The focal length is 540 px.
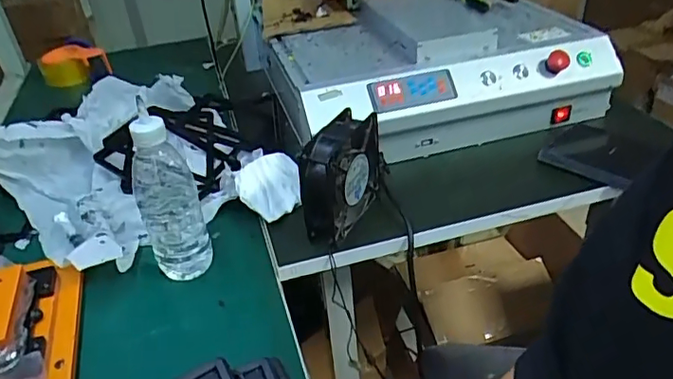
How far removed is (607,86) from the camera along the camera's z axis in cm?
74.1

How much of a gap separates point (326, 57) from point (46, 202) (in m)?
0.418

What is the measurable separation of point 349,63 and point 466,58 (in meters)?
0.154

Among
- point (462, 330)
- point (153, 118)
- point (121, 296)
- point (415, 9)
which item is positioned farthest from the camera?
point (462, 330)

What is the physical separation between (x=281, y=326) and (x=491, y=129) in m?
0.392

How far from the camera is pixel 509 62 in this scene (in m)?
0.704

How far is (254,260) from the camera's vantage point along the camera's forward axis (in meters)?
0.614

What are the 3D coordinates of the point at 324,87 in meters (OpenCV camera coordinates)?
(-0.015, -0.126, 0.662)

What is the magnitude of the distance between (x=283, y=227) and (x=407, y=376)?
77.1 cm

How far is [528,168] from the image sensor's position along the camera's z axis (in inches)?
30.84

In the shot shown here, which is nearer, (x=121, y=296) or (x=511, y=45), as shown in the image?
(x=121, y=296)

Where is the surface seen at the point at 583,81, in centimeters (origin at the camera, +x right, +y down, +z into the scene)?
(33.6, -14.8, 73.0)

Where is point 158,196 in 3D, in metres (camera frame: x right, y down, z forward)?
(-0.179, 0.007, 0.540)

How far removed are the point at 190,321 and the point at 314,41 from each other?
0.442m

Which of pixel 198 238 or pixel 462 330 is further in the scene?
pixel 462 330

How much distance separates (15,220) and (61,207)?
0.055m

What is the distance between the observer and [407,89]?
2.208ft

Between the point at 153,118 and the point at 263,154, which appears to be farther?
the point at 263,154

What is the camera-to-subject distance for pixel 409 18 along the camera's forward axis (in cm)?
84.5

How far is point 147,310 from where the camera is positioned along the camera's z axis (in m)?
0.554

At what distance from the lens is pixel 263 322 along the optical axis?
0.554 metres

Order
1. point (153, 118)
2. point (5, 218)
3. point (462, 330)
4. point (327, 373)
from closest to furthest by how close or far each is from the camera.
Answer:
1. point (153, 118)
2. point (5, 218)
3. point (327, 373)
4. point (462, 330)

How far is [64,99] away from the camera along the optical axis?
1112 mm
